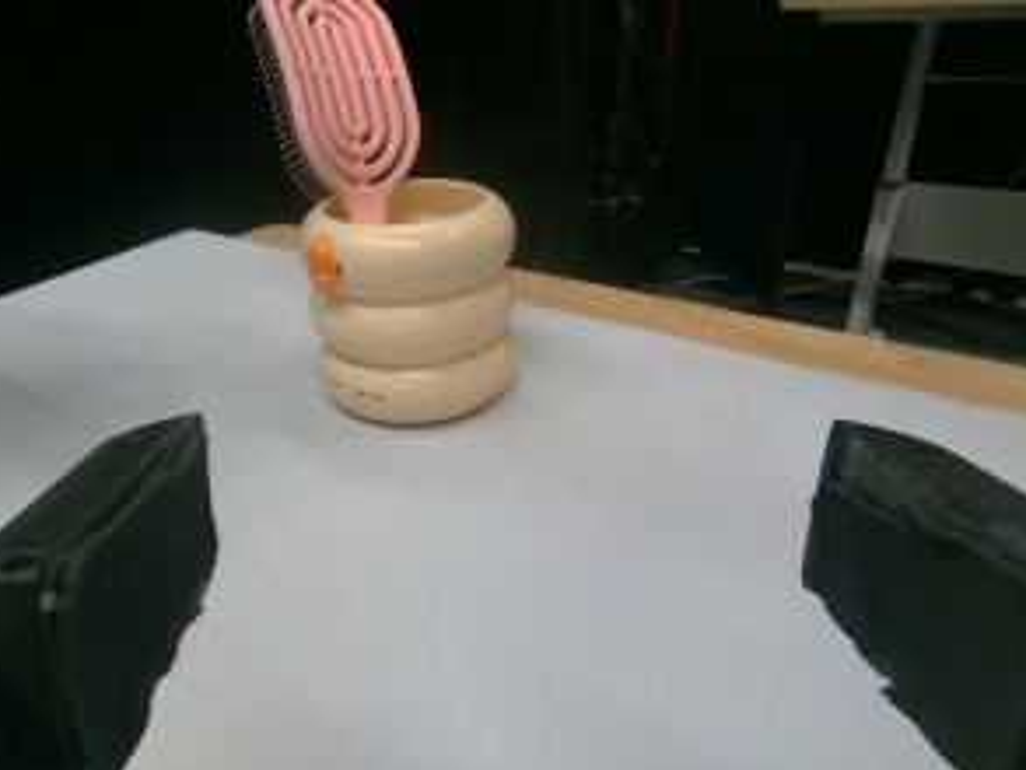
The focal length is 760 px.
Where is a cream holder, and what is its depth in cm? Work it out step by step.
Position in the image: (411, 278)
Edges: (313, 301), (513, 301)
Size in pixels = 513 - 313 = 200 px
True size ≈ 9.5 cm
Depth = focal length * true size / size in pixels = 760 * 9.5 / 200 = 36.1 cm
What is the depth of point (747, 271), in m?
1.748
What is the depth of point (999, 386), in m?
0.407
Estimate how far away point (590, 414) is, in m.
0.375
